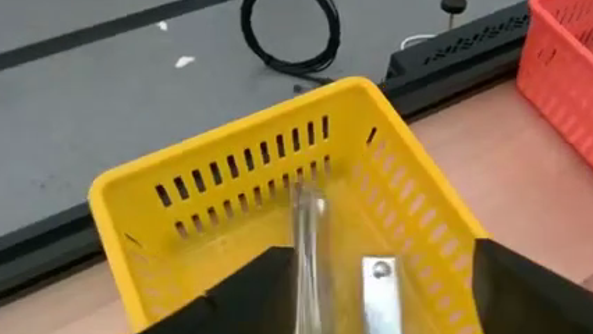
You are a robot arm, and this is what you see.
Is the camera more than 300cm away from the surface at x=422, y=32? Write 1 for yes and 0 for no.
0
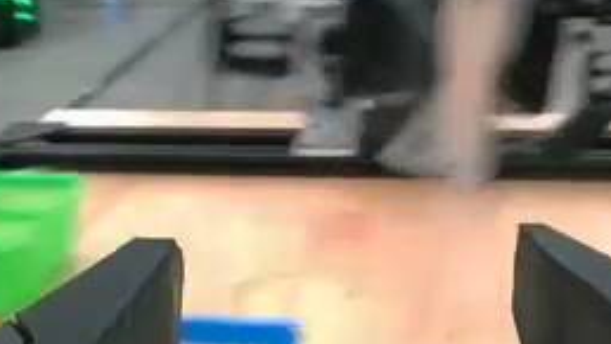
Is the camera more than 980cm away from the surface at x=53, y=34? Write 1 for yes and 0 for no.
0
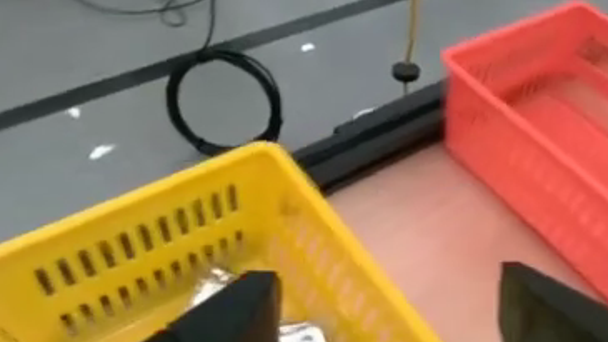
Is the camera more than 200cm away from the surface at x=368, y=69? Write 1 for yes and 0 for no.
0
